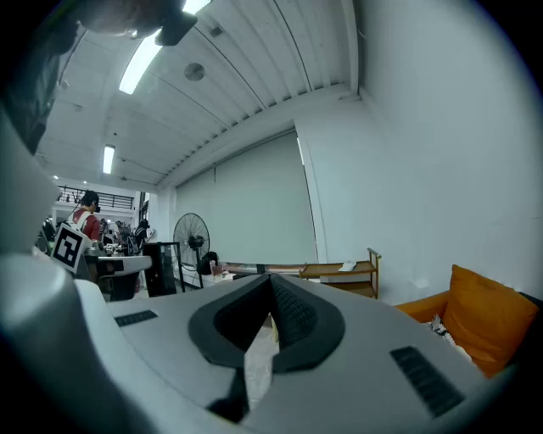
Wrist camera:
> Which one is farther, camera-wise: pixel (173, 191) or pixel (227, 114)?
pixel (173, 191)
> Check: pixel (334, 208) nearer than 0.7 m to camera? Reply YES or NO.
NO
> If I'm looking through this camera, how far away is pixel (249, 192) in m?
about 1.91 m
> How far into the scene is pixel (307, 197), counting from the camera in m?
about 1.52 m
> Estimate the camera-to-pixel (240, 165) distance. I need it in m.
about 2.04 m
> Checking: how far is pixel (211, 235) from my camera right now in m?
about 2.26 m
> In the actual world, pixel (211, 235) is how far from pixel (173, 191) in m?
about 2.07 m
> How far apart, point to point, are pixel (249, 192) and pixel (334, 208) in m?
about 1.22 m
